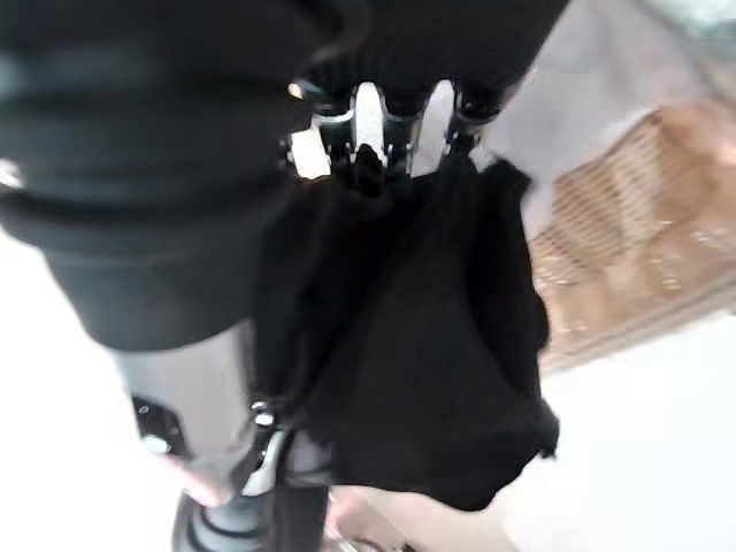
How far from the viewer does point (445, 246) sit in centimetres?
11.4

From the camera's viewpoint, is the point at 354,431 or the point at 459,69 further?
the point at 354,431

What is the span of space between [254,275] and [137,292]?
0.078 ft

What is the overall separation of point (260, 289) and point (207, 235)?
4.4 centimetres

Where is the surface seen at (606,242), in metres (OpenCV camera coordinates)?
(0.212, -0.043, 0.301)

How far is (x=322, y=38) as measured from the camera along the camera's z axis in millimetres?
53

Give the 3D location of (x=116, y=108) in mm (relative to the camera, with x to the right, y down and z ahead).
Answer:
(-29, -23, 45)

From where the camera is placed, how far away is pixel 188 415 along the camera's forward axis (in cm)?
10.3

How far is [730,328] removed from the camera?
32.0cm

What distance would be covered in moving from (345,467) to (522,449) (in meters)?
0.061

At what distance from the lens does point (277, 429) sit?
0.131 meters

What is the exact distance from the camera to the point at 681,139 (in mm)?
234

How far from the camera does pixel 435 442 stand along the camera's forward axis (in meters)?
0.121

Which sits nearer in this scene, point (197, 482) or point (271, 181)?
point (271, 181)

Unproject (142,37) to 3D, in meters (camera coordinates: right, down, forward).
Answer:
(-0.024, -0.029, 0.041)

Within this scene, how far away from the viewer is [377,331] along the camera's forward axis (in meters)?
0.112

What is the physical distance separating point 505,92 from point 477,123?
0.99 inches

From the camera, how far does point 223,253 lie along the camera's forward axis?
74 millimetres

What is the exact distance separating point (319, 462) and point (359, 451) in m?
0.016

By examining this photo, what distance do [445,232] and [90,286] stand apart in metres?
0.093

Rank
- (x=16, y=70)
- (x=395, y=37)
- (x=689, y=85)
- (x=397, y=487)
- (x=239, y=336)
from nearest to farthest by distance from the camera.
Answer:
(x=16, y=70)
(x=395, y=37)
(x=239, y=336)
(x=397, y=487)
(x=689, y=85)

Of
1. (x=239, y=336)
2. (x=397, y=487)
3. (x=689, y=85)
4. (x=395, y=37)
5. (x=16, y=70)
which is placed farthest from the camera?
(x=689, y=85)
